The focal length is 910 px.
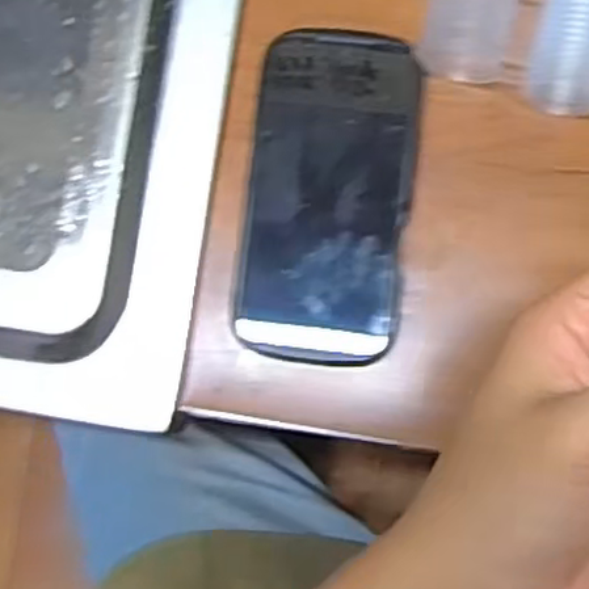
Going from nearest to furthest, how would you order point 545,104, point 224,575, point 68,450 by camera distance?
point 545,104 < point 224,575 < point 68,450

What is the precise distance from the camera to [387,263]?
0.45 metres

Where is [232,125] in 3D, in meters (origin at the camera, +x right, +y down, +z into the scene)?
(-0.031, -0.086, 0.466)

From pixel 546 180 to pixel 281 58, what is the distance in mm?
148

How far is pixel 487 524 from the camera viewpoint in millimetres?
239

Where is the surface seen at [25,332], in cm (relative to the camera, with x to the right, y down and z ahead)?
(-13.9, 2.0, 46.7)

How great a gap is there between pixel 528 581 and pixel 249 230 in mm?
245

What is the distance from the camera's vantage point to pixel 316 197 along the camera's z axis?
448mm

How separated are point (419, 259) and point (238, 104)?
4.75 inches

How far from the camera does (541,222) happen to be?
0.47 metres

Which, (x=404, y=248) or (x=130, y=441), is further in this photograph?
(x=130, y=441)

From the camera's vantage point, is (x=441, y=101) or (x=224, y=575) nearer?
(x=441, y=101)

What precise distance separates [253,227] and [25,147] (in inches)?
13.17

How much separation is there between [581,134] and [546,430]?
0.867ft

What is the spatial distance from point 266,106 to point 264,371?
0.13 meters

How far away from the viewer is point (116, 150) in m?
0.47

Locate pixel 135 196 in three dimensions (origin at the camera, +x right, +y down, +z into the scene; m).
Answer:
(-0.082, -0.051, 0.471)

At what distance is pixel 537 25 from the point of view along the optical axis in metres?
0.44

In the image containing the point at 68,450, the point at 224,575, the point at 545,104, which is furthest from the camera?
the point at 68,450

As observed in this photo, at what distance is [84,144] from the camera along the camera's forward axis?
1.565ft

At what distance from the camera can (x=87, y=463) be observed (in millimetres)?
664

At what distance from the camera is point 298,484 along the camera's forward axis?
2.053 ft

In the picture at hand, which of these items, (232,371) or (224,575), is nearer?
(232,371)
